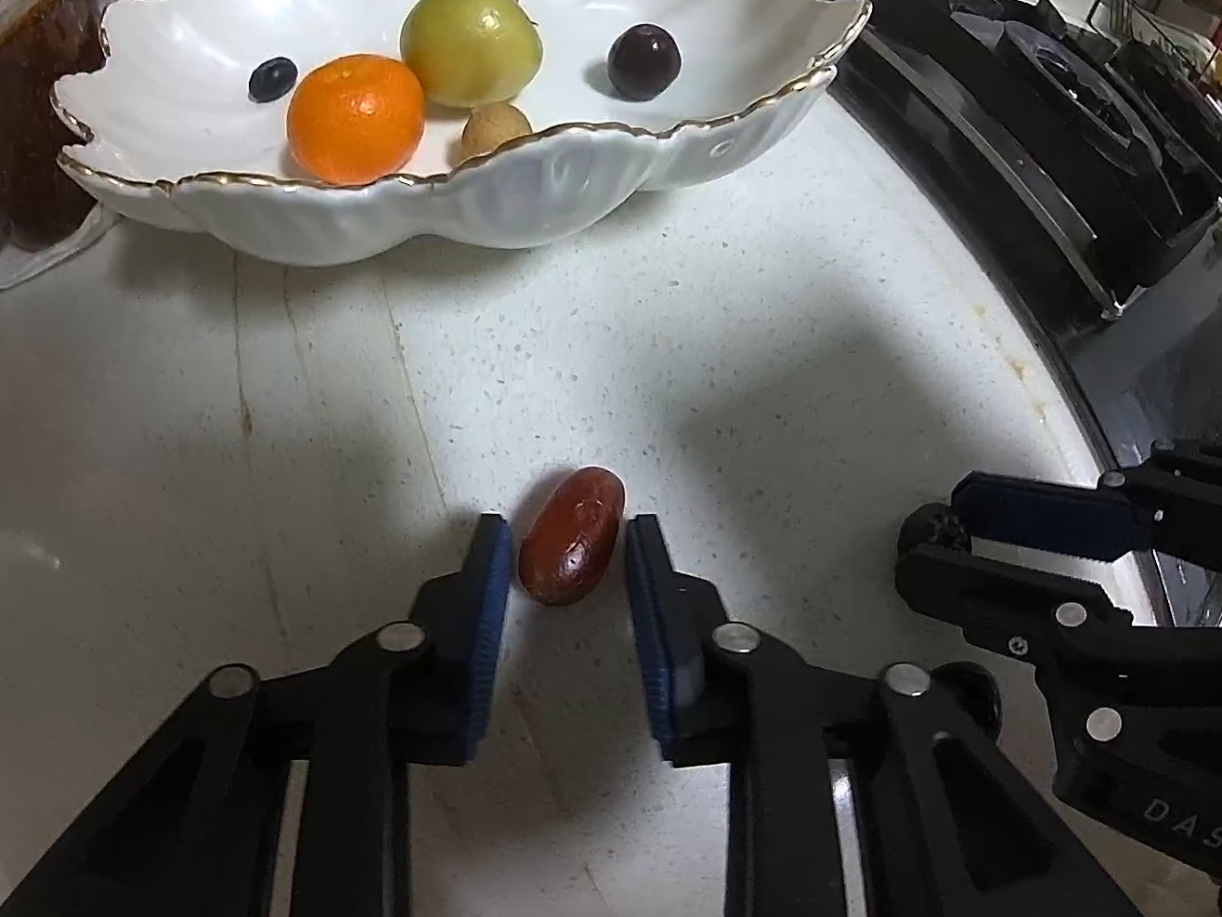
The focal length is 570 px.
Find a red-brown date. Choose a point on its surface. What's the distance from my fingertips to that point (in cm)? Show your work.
Where the fingertips would meet: at (563, 532), depth ≈ 13.1 cm
Red-brown date: at (570, 537), depth ≈ 11.5 cm
Ahead = object depth − fingertip depth = 11.5 − 13.1 = -1.6 cm
Right of the fingertips ≈ 0.2 cm
Down from the fingertips ≈ -0.3 cm
Total distance = √(ahead² + right² + down²) = √((-1.6)² + 0.2² + (-0.3)²) = 1.6 cm
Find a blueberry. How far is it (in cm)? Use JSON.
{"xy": [273, 79], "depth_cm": 18.9}
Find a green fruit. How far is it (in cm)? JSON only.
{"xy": [472, 39], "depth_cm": 15.2}
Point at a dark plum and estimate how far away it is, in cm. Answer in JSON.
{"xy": [643, 61], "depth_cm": 17.5}
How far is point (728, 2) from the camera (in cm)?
19.5
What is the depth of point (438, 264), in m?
0.17
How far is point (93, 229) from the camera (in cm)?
17.0
